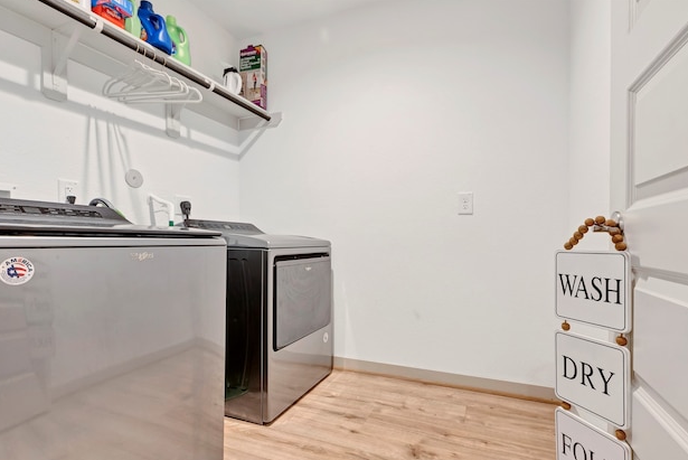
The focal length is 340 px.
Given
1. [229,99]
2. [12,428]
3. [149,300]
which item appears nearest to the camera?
[12,428]

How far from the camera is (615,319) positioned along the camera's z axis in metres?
0.65

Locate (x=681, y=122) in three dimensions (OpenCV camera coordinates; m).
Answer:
(0.47, -0.15, 0.47)

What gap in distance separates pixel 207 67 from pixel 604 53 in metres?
2.07

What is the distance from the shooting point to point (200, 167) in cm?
211

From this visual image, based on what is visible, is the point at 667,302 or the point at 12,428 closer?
the point at 667,302

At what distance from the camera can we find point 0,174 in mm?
1238

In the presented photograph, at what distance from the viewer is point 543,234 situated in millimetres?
1705

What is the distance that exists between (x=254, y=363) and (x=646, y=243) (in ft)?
4.63

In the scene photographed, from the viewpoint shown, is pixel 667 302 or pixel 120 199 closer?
pixel 667 302

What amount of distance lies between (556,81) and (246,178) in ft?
6.27

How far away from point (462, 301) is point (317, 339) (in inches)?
32.6

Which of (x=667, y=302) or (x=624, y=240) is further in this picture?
(x=624, y=240)

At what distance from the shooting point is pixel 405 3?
1.98 meters

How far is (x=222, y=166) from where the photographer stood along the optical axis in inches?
89.6

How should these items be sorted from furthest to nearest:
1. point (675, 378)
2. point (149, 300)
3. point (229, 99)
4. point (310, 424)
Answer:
1. point (229, 99)
2. point (310, 424)
3. point (149, 300)
4. point (675, 378)

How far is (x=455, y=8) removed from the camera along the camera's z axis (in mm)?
1878

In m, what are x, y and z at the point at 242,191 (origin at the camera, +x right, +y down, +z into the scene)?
(-0.72, -0.27, 2.40)

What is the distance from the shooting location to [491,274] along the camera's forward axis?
5.89ft

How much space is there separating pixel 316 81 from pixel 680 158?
2.03m

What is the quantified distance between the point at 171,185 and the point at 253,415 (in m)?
1.28

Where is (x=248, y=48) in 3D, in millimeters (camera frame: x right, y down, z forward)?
(-640, -1219, 2302)

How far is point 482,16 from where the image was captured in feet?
5.98
